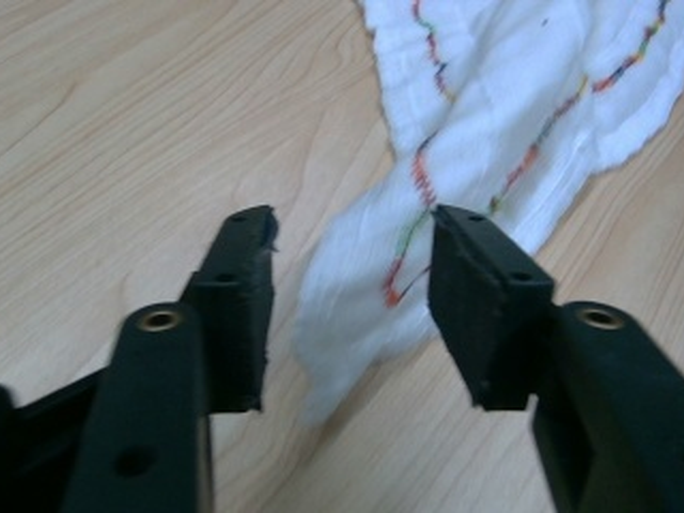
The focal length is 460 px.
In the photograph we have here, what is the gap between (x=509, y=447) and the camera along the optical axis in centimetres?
13.4

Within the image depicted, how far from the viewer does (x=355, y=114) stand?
7.99 inches

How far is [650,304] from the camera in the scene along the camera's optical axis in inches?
6.46

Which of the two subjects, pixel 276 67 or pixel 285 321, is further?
pixel 276 67

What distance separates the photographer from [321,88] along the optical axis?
8.28 inches

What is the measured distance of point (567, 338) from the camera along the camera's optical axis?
0.071 m

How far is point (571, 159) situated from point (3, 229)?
218 mm

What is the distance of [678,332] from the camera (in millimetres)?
159

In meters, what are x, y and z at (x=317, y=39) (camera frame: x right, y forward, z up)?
(-0.012, 0.230, 0.108)

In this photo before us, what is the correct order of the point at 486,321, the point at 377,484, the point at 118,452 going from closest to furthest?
the point at 118,452 → the point at 486,321 → the point at 377,484

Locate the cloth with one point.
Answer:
(511,97)

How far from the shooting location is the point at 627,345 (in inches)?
2.68

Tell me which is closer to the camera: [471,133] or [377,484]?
[377,484]

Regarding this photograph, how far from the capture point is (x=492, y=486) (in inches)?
5.06

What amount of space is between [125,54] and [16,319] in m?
0.137

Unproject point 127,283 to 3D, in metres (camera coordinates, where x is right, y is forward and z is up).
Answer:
(-0.072, 0.151, -0.009)

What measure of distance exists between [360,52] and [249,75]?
57 mm

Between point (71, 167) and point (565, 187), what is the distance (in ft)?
0.638
